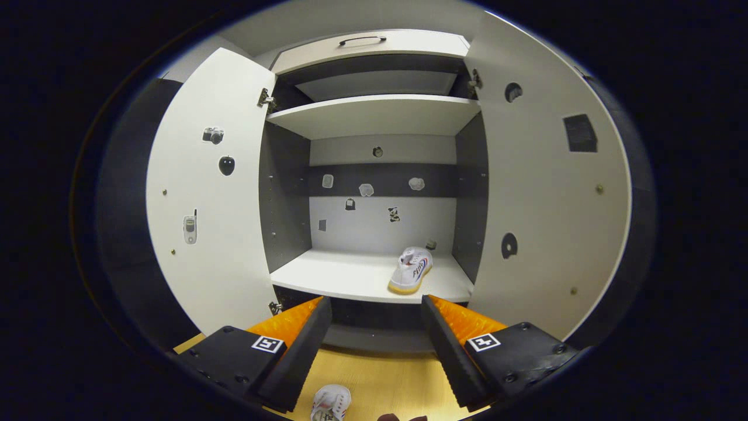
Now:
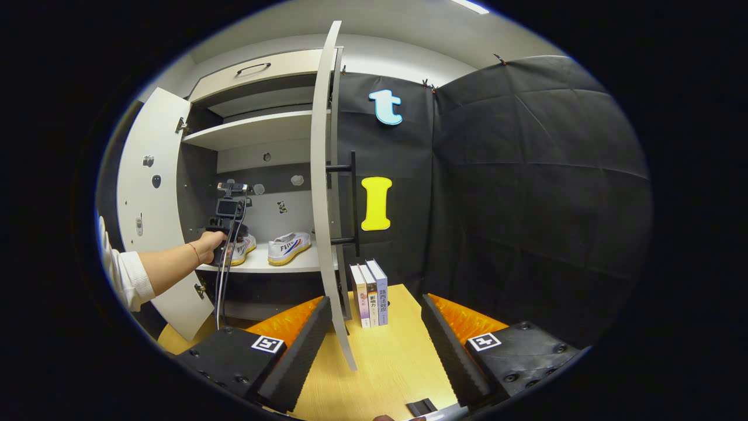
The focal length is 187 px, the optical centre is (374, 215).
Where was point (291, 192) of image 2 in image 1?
[407, 197]
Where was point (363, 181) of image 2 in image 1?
hidden
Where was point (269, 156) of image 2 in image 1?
[381, 152]
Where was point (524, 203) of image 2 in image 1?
out of view
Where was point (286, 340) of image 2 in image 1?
on the gripper
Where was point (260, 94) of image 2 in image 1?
[369, 74]
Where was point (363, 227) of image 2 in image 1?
hidden
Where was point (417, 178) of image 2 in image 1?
hidden
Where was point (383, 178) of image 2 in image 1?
hidden
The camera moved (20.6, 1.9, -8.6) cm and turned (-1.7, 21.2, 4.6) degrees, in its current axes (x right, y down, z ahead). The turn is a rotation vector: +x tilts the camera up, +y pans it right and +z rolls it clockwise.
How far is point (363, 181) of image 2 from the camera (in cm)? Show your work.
Same point in image 1: hidden, so can't triangulate
Depth by eye ≈ 99.0 cm
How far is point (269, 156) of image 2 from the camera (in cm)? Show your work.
Same point in image 1: (381, 152)
Lens distortion: too large to triangulate
Depth by eye ≈ 63.0 cm
